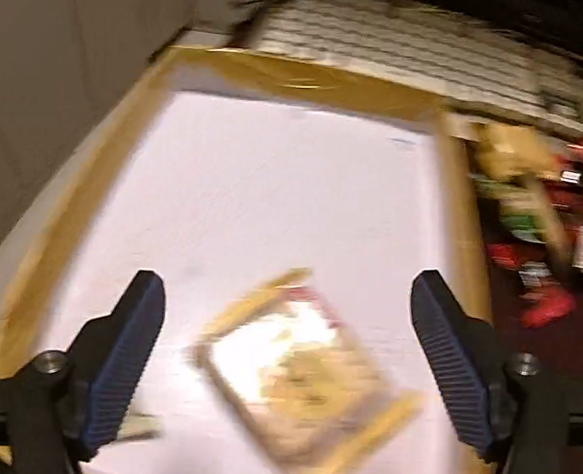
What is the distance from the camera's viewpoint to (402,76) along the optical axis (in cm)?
35.3

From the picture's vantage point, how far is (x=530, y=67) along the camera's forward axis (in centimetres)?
37.9

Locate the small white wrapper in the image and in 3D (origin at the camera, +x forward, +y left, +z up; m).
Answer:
(140, 427), at (0.182, 0.070, -0.093)

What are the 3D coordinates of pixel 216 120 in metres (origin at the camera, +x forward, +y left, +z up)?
(0.323, 0.059, 0.091)

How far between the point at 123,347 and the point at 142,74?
155.6cm

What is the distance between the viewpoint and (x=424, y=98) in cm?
32.0

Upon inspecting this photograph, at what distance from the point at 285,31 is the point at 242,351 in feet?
0.978

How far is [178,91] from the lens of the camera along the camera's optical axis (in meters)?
0.336

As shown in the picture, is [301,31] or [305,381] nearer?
[305,381]

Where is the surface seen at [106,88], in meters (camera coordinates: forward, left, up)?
(1.248, 0.611, 0.469)

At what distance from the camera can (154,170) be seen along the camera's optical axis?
28.3cm

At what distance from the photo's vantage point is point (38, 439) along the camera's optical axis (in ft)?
0.189

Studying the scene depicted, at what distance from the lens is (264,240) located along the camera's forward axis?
0.263 metres

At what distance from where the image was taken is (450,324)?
0.303 feet

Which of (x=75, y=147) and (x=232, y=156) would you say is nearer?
(x=232, y=156)

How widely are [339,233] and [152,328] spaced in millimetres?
180

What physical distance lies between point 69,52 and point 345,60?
3.305ft

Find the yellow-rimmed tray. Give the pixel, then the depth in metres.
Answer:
(460, 198), 0.250 metres

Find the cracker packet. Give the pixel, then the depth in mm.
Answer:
[308,378], 194 mm

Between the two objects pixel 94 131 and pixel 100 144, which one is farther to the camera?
pixel 94 131
